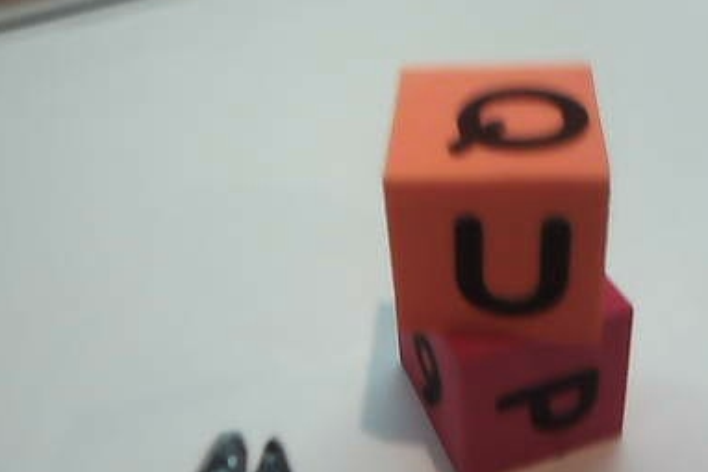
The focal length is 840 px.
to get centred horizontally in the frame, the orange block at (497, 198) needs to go left.
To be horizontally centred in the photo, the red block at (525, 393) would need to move left.
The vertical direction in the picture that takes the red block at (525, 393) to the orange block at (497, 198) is up.
